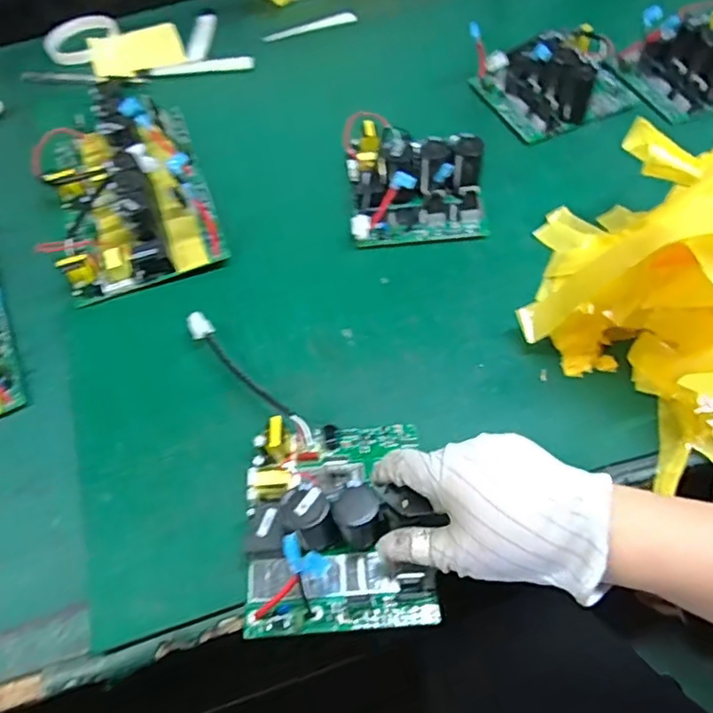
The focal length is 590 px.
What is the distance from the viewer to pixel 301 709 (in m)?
0.970

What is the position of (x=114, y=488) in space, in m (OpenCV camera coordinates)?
(-0.177, 0.096, 0.431)

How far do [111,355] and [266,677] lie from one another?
2.388ft

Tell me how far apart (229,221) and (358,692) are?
0.825 m

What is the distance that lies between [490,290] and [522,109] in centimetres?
24.1

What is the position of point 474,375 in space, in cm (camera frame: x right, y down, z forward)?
(9.3, 1.5, 46.5)

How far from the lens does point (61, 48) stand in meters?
0.747

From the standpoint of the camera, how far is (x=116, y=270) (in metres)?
0.515

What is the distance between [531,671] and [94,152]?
0.643 meters

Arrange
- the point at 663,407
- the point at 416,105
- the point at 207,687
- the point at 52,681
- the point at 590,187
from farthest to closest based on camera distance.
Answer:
the point at 207,687 → the point at 416,105 → the point at 590,187 → the point at 663,407 → the point at 52,681

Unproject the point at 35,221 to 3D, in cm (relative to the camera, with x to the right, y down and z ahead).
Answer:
(-32.5, -13.7, 59.7)

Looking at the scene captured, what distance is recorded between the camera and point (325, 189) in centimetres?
58.0

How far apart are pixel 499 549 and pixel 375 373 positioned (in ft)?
0.627

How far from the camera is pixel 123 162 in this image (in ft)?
1.766

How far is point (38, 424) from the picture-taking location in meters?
0.464

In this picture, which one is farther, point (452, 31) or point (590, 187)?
point (452, 31)

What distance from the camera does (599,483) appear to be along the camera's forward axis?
0.317 m

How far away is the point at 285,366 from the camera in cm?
47.6

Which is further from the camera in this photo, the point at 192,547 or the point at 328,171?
the point at 328,171

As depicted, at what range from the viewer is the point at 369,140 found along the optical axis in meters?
0.584

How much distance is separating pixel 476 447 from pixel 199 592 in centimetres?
20.7

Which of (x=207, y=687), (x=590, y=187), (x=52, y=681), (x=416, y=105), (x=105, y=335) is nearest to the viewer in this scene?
(x=52, y=681)

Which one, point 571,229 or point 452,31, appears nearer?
point 571,229
